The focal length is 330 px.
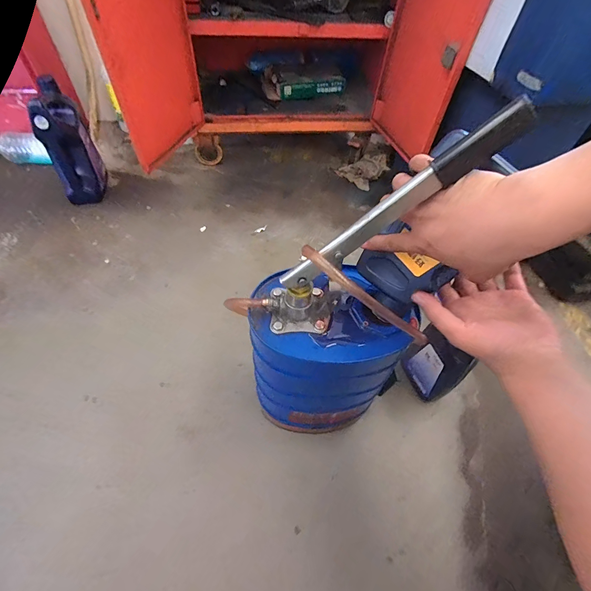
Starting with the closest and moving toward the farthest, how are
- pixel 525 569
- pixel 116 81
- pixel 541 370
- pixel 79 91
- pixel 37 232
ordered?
pixel 541 370 < pixel 525 569 < pixel 116 81 < pixel 37 232 < pixel 79 91

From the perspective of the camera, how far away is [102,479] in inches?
24.77

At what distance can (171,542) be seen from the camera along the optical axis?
2.033ft

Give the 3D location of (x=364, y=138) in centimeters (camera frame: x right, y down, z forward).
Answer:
(24.9, -56.9, 120.4)

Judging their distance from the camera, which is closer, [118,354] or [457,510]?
[457,510]

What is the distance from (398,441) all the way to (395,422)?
38 millimetres

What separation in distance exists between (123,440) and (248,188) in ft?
2.907

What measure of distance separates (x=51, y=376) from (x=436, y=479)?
2.755 feet

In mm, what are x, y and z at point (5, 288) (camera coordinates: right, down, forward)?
(-745, -18, 852)

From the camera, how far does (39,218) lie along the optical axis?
1.011 metres

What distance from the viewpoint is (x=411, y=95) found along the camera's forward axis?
97.2 cm

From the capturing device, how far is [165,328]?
2.764ft

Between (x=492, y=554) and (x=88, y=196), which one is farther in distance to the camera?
(x=88, y=196)

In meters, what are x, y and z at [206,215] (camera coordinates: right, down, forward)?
(-0.292, -0.261, 1.085)

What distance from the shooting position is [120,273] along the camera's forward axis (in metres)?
0.908

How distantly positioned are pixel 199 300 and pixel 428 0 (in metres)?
0.971

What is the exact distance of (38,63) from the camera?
1.074 m

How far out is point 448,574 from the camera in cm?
55.8

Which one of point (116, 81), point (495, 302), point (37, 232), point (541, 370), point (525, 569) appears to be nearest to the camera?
point (541, 370)

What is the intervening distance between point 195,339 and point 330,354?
1.588 feet

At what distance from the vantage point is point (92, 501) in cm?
60.2

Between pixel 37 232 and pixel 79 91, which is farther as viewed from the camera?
pixel 79 91

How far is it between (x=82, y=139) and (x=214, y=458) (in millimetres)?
962
